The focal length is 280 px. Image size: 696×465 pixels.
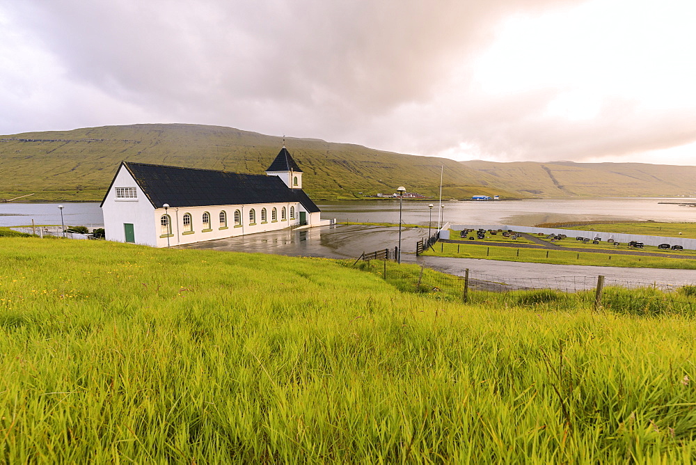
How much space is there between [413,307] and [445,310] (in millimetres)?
508

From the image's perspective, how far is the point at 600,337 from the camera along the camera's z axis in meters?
2.80

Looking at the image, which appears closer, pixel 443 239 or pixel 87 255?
pixel 87 255

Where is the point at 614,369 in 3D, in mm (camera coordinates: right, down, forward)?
(1873, 960, 1982)

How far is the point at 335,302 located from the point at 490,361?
3.10 metres

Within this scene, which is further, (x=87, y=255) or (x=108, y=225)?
(x=108, y=225)

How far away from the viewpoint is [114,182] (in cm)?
3067

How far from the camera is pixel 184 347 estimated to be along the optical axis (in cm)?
255

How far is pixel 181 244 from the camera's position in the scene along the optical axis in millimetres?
31266

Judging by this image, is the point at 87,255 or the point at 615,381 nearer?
the point at 615,381

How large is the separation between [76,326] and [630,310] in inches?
457

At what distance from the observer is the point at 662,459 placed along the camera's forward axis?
1.25 meters

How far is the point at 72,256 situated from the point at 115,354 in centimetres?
1382

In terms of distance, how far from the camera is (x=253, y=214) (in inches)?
1668

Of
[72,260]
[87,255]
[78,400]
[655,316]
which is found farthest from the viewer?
[87,255]

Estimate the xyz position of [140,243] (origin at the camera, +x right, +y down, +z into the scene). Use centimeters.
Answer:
(-2182, 114, 2977)

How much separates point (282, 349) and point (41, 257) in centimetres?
1447

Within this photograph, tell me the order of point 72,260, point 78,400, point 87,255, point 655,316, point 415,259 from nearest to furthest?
point 78,400 < point 655,316 < point 72,260 < point 87,255 < point 415,259

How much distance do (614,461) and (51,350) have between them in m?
3.81

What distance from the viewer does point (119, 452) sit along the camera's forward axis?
1373mm

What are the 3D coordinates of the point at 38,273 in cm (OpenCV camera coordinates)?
(-808, 106, 738)

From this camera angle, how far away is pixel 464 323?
343 centimetres

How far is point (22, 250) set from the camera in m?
12.9
